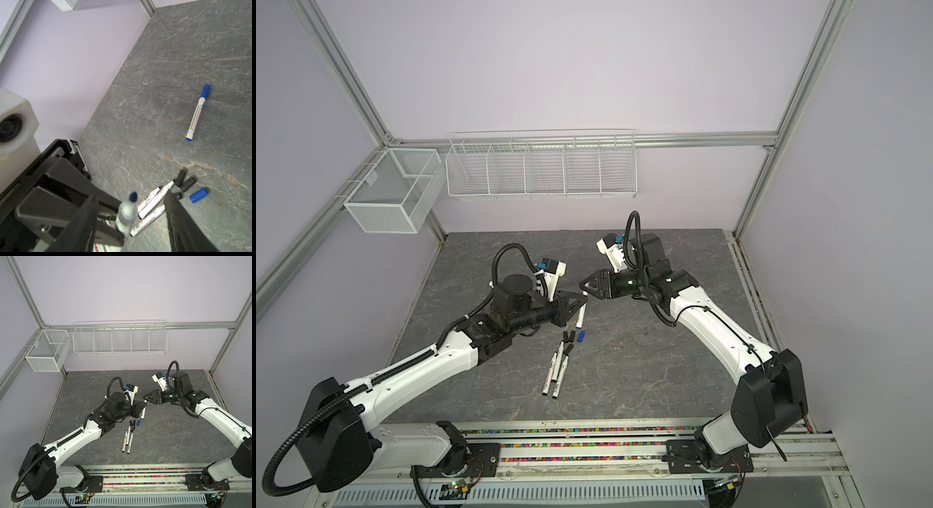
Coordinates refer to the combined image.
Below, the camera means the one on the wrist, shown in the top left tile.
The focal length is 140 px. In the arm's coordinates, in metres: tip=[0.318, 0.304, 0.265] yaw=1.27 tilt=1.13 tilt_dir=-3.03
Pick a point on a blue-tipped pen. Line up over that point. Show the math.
Blue-tipped pen: pixel (125, 214)
Where the gripper would land: (133, 201)
Gap right in the image ≈ -0.007 m
Gap up in the image ≈ -0.006 m
Image right, in the arm's axes = (cos(yaw), sin(yaw)) = (cos(1.27), sin(1.27)) = (0.296, 0.955)
Image up, in the arm's axes = (-sin(yaw), cos(yaw)) = (-0.955, 0.296)
Move = gap right × image right + gap up × image up = -0.007 × (0.296, 0.955) + (-0.006) × (-0.955, 0.296) = (0.004, -0.008) m
Goal = tip + move = (0.318, 0.304) + (0.004, -0.008) = (0.322, 0.296) m
Distance to move = √(0.004² + (-0.008)²) = 0.009 m
Lined up before moving (within 0.02 m)? 0.009 < 0.02, so yes
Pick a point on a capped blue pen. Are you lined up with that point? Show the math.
Capped blue pen: pixel (198, 113)
Where the gripper would land: (133, 201)
Gap right in the image ≈ 0.011 m
Gap up in the image ≈ 0.176 m
Image right, in the arm's axes = (cos(yaw), sin(yaw)) = (cos(1.27), sin(1.27)) = (0.296, 0.955)
Image up, in the arm's axes = (-sin(yaw), cos(yaw)) = (-0.955, 0.296)
Move = gap right × image right + gap up × image up = 0.011 × (0.296, 0.955) + 0.176 × (-0.955, 0.296) = (-0.165, 0.063) m
Goal = tip + move = (0.318, 0.304) + (-0.165, 0.063) = (0.153, 0.367) m
Distance to move = √((-0.165)² + 0.063²) = 0.177 m
Lined up (within 0.02 m)? 0.177 ≥ 0.02, so no
